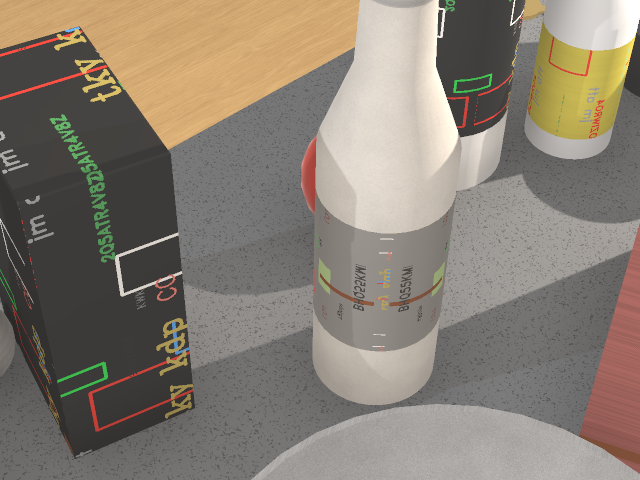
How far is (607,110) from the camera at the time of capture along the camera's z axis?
0.68 metres

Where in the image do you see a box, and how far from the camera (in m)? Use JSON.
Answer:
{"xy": [89, 244], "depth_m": 0.465}

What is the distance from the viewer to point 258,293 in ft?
2.04

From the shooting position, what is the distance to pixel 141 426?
556 millimetres

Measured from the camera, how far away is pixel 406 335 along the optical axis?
539mm

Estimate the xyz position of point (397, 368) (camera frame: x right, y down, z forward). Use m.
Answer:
(0.036, 0.059, 0.555)

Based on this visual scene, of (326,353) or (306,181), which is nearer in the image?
(326,353)

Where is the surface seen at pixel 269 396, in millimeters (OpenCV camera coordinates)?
(-24, 75, 575)

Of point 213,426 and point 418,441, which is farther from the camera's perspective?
point 213,426

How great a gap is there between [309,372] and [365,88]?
6.95 inches

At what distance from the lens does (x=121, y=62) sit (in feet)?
6.70

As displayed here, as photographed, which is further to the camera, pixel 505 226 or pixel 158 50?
pixel 158 50

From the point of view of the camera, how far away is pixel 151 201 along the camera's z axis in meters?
0.47

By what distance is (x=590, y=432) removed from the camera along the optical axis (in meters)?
0.51

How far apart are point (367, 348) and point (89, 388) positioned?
0.407 feet

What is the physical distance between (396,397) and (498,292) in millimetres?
91

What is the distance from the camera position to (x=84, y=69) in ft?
1.61

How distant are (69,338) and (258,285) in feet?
0.49
